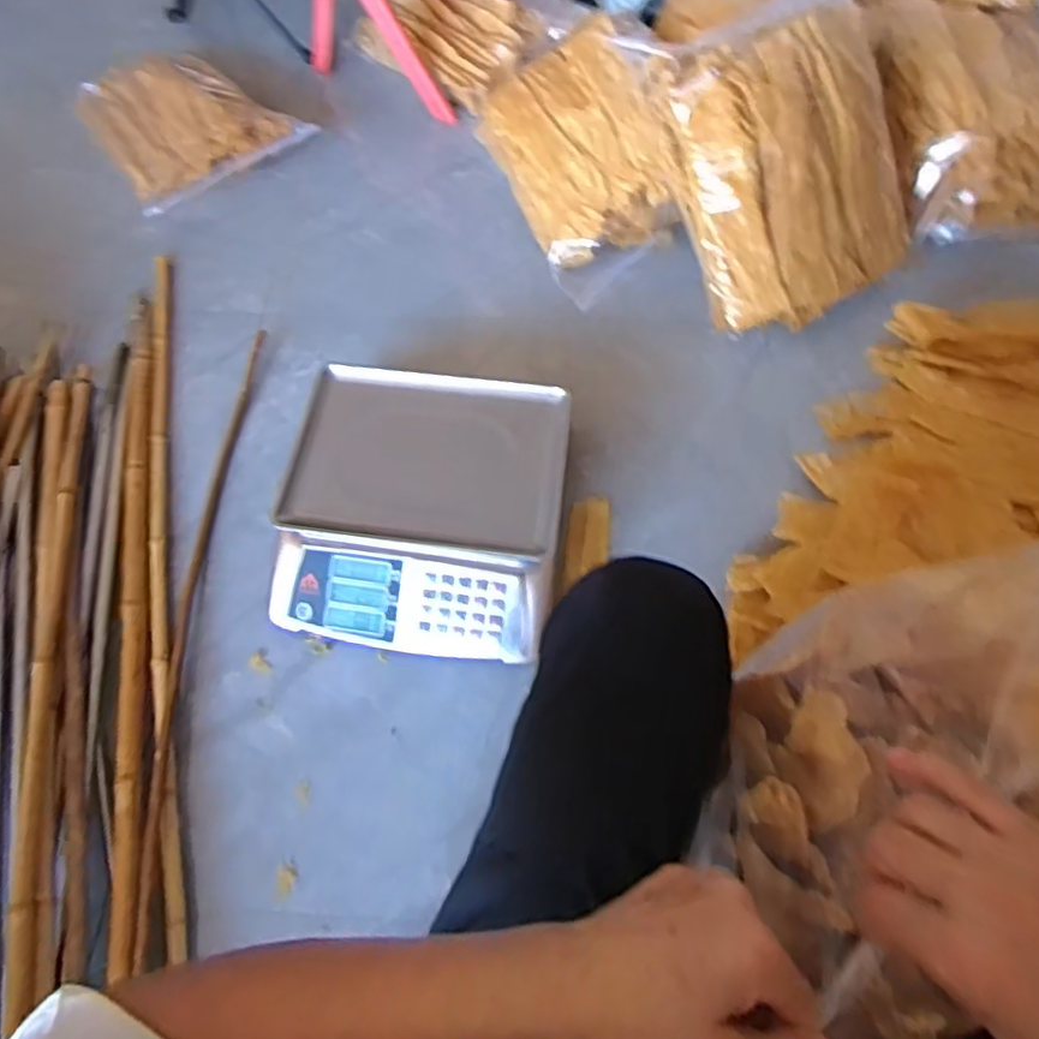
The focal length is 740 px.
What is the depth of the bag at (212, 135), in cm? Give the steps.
Edges: (143, 210), (315, 124)
Actual span ≈ 35.3 cm
Apparent span = √((315 − 143)² + (210 − 124)²) = 192 px
Distance = focal length × actual span ÷ apparent span = 740 × 35.3 ÷ 192 = 136.1 cm
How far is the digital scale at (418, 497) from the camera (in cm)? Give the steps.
Edges: (275, 506), (560, 535)
Actual span ≈ 36.0 cm
Apparent span = √((560 − 275)² + (535 − 506)²) = 286 px
Distance = focal length × actual span ÷ apparent span = 740 × 36.0 ÷ 286 = 93.1 cm
